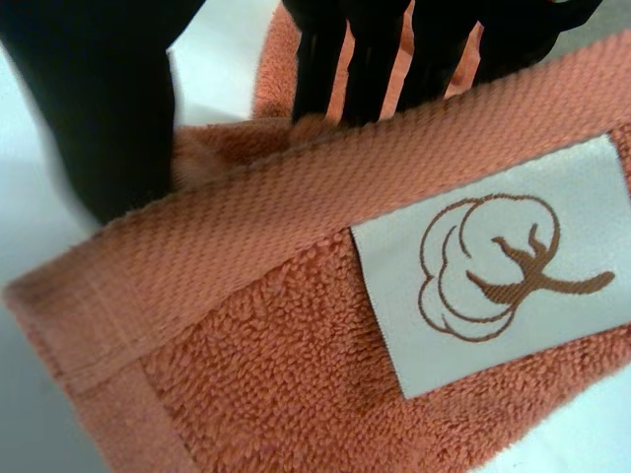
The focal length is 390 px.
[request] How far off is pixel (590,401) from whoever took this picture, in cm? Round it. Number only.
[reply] 29
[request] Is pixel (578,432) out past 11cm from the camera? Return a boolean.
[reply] true
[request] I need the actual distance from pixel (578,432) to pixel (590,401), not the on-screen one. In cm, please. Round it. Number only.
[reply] 5
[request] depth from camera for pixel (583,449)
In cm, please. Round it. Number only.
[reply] 25
